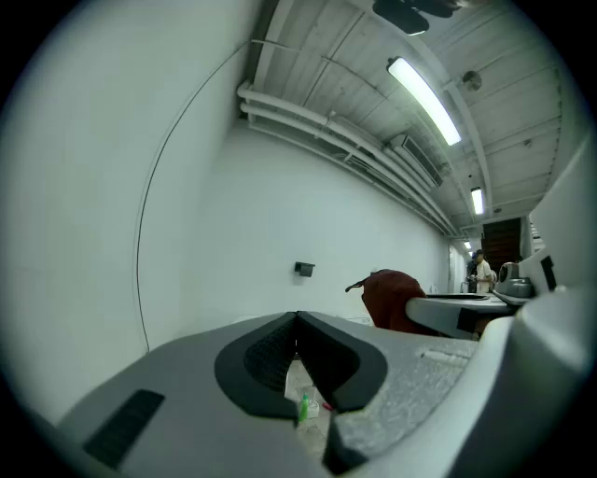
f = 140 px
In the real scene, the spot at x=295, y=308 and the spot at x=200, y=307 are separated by 3.1 ft, point to point.
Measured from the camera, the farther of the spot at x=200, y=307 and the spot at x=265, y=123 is the spot at x=265, y=123.
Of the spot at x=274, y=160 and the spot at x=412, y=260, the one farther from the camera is the spot at x=412, y=260.
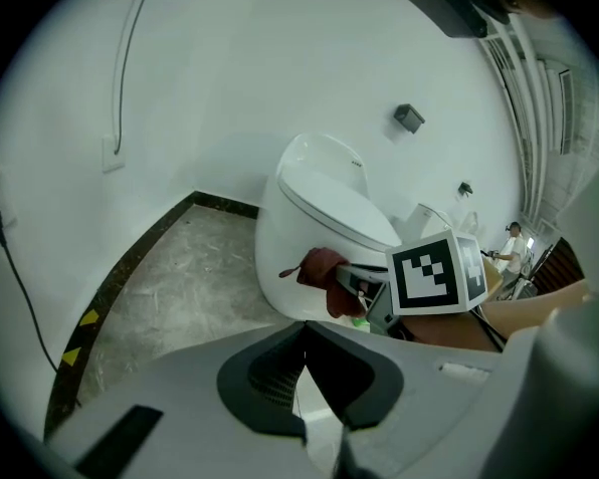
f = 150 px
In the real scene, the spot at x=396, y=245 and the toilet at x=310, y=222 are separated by 0.7 ft, point to point.
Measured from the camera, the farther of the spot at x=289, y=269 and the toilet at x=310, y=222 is the spot at x=289, y=269.
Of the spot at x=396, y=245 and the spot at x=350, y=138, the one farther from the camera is the spot at x=350, y=138.
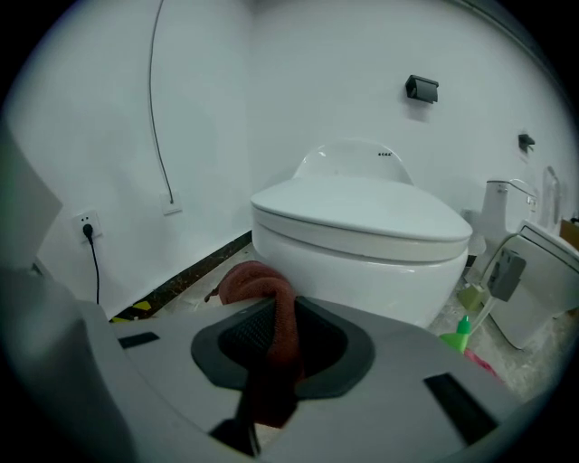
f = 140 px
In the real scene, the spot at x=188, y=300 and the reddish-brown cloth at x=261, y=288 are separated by 2.0 ft, point to point.
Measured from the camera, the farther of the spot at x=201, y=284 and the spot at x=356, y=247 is the spot at x=201, y=284.
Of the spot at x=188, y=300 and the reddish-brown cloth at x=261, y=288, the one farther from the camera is the spot at x=188, y=300.
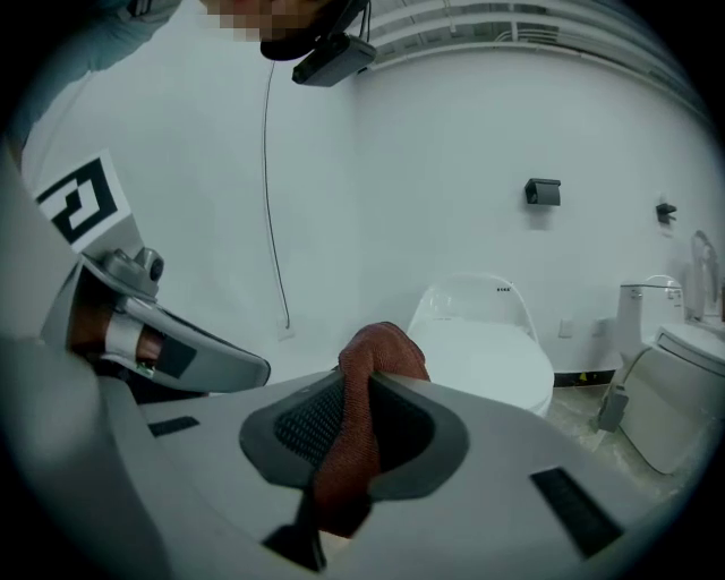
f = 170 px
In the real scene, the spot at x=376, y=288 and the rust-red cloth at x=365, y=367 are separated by 3.4 ft, point to point.
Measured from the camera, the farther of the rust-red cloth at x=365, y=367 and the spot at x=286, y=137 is the spot at x=286, y=137.
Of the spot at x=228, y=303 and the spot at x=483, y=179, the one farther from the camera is the spot at x=483, y=179.
